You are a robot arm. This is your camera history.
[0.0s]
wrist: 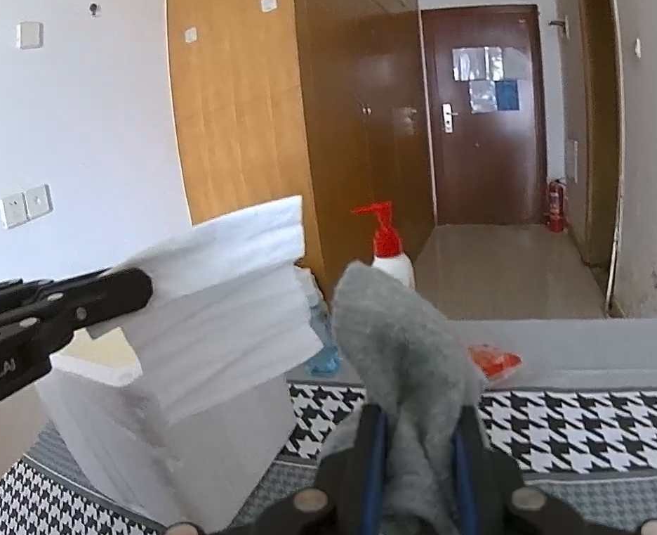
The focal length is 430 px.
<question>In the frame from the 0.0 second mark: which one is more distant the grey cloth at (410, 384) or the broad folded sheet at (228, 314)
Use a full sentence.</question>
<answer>Comparing how far the grey cloth at (410, 384) and the broad folded sheet at (228, 314) are from the camera, the farther is the broad folded sheet.</answer>
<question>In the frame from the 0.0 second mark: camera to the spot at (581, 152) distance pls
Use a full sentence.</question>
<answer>The camera is separated from the spot at (581, 152) by 2.59 m.</answer>
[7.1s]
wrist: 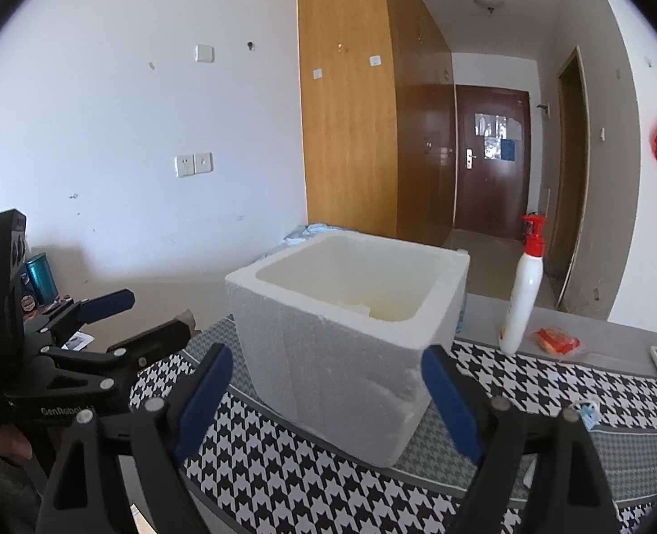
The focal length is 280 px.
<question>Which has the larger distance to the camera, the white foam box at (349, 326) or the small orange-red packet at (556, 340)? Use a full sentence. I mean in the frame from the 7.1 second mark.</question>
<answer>Of the white foam box at (349, 326) and the small orange-red packet at (556, 340), the one sitting further away is the small orange-red packet.</answer>
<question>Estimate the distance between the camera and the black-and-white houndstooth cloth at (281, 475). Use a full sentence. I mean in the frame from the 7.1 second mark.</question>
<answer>The camera is separated from the black-and-white houndstooth cloth at (281, 475) by 0.21 m.</answer>
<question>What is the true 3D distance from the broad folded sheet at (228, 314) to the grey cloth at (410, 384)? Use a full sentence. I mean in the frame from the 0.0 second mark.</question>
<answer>The actual distance between the broad folded sheet at (228, 314) and the grey cloth at (410, 384) is close to 0.15 m.</answer>
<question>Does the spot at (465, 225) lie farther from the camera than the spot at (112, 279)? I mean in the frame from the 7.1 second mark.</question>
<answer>Yes</answer>
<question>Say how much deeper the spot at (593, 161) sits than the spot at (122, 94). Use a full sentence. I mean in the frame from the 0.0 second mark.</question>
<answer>The extra depth of the spot at (593, 161) over the spot at (122, 94) is 0.91 m.</answer>
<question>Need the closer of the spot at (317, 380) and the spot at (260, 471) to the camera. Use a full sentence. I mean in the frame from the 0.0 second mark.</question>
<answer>Comparing how far the spot at (317, 380) and the spot at (260, 471) are from the camera, the nearer is the spot at (260, 471).</answer>
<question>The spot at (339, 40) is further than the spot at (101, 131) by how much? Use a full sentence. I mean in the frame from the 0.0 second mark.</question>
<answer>Compared with the spot at (101, 131), the spot at (339, 40) is farther from the lens by 0.42 m.</answer>
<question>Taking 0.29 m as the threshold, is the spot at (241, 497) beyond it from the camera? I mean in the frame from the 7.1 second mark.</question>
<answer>No</answer>
